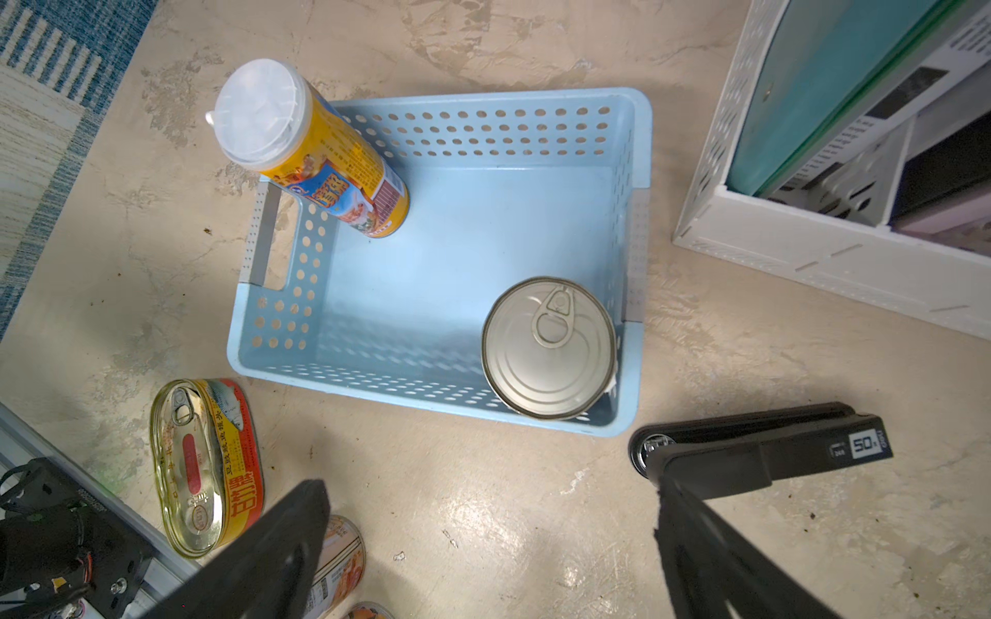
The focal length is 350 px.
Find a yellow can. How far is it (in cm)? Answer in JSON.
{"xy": [284, 134], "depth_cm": 20.9}
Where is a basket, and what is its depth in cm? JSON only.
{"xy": [524, 170], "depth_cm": 33.0}
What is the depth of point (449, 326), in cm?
32.4
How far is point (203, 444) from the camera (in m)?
0.32
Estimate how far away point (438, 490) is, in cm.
30.7
